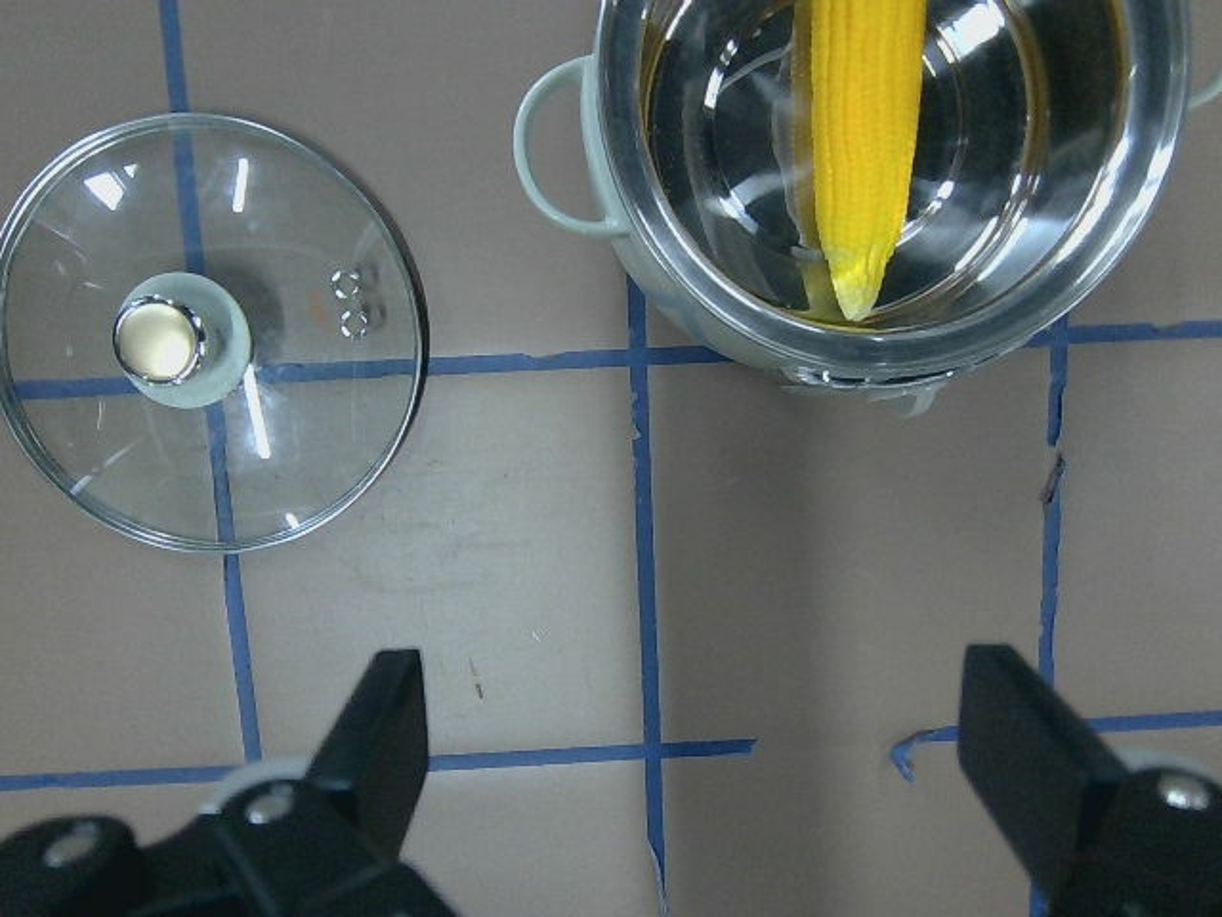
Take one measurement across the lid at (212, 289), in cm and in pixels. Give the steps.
Real size ~ 24.0 cm
Edge pixels: (212, 115), (212, 549)
Size in pixels = 549 - 115 = 434 px
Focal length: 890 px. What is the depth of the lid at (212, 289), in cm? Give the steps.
Distance = focal length * real size / size in pixels = 890 * 24.0 / 434 = 49.2 cm
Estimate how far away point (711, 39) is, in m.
0.435
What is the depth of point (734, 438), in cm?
51.4
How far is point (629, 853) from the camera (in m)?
0.553
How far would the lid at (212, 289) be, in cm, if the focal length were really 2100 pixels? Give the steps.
Distance = focal length * real size / size in pixels = 2100 * 24.0 / 434 = 116.1 cm
